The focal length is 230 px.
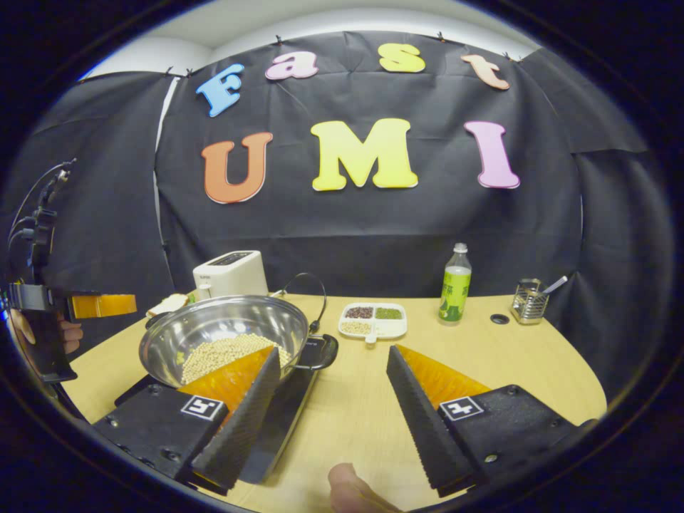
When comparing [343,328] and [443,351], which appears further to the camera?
[343,328]

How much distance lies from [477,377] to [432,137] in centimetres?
80.8

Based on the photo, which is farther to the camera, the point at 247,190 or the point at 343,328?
the point at 247,190

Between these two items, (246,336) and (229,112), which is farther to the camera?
(229,112)

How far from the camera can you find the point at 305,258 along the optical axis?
82.9cm

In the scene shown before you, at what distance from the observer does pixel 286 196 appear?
78.8cm

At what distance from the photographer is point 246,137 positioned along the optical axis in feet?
2.374

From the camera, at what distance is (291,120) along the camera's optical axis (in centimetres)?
70.9

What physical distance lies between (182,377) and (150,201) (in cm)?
87.9

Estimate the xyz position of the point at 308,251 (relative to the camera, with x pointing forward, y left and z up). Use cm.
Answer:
(82.3, 12.2, 2.2)

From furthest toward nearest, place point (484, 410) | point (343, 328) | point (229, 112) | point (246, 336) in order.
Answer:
point (229, 112) > point (343, 328) > point (246, 336) > point (484, 410)

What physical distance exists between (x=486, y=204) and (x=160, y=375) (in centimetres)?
98.6

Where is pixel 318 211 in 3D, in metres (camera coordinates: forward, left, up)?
(0.790, 0.080, 0.177)

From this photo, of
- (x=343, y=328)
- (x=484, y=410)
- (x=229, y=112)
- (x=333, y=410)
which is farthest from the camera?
(x=229, y=112)

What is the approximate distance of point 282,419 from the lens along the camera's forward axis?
0.218 metres

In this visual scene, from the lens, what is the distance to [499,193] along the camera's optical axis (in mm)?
654

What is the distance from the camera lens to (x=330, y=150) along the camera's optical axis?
0.740m

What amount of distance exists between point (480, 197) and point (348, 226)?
494 millimetres

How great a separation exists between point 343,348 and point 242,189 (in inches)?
28.72

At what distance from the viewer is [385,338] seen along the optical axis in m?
0.465

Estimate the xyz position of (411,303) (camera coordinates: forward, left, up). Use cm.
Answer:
(63.8, -20.4, -15.6)

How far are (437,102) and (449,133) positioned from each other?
0.158 metres

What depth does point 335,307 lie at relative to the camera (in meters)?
0.640
